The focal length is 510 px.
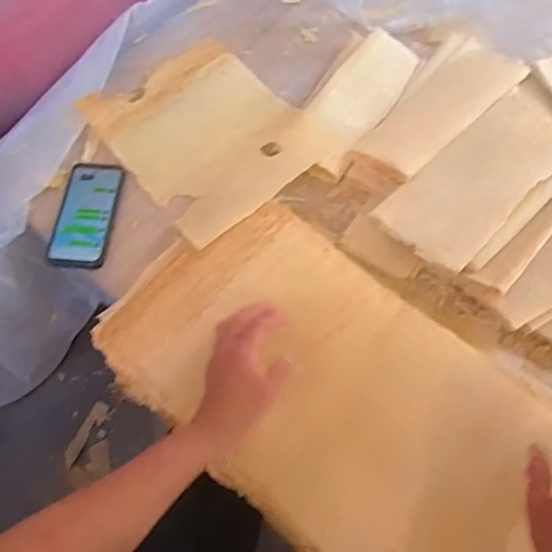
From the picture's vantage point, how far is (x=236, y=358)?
1.694 ft

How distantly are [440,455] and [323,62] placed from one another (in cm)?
63.2

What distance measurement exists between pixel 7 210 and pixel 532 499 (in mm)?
723

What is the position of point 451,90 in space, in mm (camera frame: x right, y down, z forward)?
(261, -277, 765)

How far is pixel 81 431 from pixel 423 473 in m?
0.800

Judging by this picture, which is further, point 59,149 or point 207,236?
point 59,149

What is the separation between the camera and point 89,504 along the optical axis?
1.366ft

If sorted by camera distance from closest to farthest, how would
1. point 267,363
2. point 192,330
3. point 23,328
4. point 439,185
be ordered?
point 267,363, point 192,330, point 439,185, point 23,328

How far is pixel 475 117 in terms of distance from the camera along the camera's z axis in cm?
70.7

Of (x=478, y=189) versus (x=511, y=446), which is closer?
(x=511, y=446)

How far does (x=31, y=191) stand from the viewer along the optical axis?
2.412 feet

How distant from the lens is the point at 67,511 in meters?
0.408

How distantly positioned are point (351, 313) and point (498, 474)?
22.7 cm

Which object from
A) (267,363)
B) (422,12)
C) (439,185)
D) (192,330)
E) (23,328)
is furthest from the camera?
(422,12)

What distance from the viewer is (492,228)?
649 mm

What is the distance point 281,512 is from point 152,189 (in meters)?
0.473

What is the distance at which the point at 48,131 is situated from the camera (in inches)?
30.04

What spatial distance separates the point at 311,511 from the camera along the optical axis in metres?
0.530

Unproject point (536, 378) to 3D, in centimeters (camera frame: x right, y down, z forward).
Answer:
(31.5, 12.4, 62.2)

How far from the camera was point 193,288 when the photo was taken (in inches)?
24.88

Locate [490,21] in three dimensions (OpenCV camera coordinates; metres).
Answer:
(0.369, -0.437, 0.880)

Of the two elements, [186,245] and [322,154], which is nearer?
[186,245]

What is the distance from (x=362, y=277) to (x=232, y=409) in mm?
234
